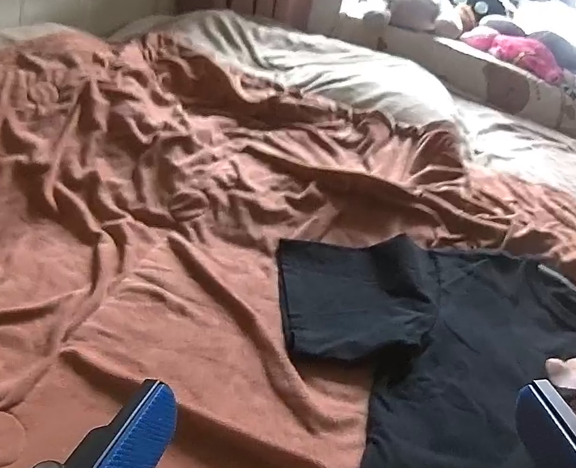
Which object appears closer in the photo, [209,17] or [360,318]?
[360,318]

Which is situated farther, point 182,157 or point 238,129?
point 238,129

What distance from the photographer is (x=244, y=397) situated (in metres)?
0.33

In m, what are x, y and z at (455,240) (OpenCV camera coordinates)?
(0.239, 0.008, 0.568)

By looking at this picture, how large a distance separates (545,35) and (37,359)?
6.268 ft

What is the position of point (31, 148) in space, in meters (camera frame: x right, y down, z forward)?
(-0.347, -0.118, 0.479)

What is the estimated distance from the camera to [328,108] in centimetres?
81.5

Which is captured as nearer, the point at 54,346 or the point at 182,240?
the point at 54,346

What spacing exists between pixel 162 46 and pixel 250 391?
78.6cm

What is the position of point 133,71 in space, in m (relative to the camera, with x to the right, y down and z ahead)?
(-0.280, -0.288, 0.674)

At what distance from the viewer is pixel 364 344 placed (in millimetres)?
387

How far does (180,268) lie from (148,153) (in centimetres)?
22.0

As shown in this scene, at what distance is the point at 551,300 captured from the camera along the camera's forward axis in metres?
0.50

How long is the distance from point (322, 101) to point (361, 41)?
0.76m

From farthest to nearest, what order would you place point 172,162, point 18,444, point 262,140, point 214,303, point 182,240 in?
point 262,140 → point 172,162 → point 182,240 → point 214,303 → point 18,444

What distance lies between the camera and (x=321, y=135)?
75.1cm

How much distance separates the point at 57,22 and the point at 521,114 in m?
1.60

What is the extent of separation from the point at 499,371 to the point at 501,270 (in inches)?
6.99

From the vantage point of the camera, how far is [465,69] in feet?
4.50

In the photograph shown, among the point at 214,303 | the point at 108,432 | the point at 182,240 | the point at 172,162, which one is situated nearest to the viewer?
the point at 108,432

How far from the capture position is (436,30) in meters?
1.34

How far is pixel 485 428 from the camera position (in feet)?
1.07

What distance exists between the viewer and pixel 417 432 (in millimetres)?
318
